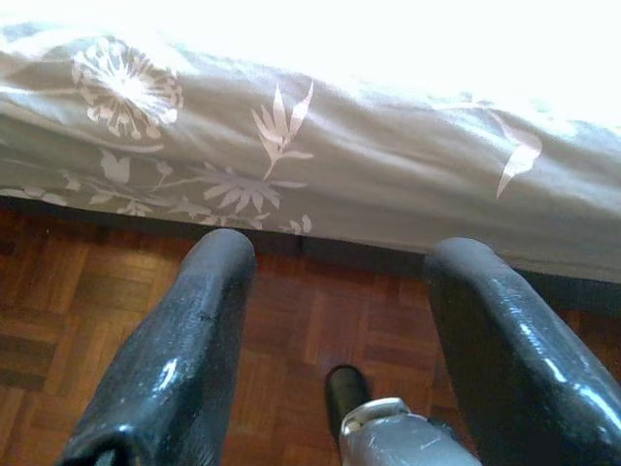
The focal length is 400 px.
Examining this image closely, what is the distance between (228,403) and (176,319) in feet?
0.078

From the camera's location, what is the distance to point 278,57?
0.312 meters

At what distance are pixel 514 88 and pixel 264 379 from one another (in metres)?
0.571

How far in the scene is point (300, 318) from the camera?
0.696m

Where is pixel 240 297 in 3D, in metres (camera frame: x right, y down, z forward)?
(-0.015, 0.014, 0.083)

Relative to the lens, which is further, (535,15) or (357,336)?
(357,336)

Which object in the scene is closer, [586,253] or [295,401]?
[586,253]

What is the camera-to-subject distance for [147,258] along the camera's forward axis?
70.5cm

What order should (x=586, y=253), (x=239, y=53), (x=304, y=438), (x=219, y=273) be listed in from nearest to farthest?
(x=219, y=273), (x=239, y=53), (x=586, y=253), (x=304, y=438)

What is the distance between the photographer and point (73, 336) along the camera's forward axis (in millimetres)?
672

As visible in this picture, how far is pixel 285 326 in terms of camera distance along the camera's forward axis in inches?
27.28

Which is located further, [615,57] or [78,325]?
[78,325]

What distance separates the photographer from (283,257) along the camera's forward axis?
720mm

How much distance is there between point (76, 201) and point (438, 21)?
442 mm

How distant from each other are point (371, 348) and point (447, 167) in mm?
450

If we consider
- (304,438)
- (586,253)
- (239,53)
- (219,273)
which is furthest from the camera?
(304,438)

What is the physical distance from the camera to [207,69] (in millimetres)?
312

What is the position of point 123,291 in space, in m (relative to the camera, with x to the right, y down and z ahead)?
(-0.333, 0.107, 0.691)

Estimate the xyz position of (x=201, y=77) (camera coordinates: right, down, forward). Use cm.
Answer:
(-8.8, -12.4, 31.3)

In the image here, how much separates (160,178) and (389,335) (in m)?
0.485

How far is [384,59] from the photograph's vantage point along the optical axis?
31.4cm

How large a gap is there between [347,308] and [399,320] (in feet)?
0.312

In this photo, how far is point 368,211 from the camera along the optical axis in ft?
1.249
